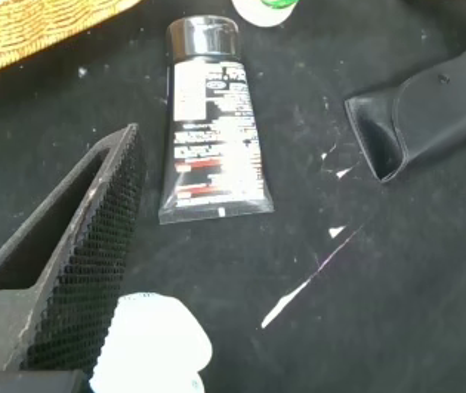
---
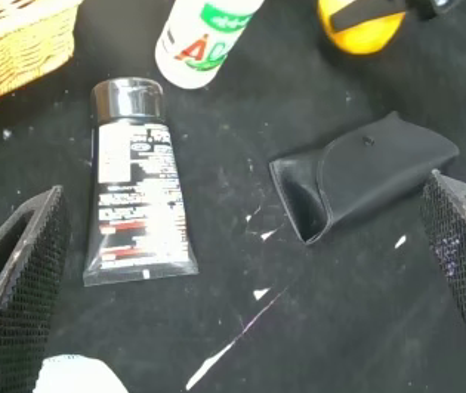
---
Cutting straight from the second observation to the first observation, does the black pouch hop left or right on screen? right
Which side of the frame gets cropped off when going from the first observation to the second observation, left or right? left
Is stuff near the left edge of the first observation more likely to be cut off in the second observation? yes
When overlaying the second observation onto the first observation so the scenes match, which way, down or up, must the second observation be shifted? up
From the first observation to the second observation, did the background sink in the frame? yes
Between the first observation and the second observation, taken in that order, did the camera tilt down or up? up
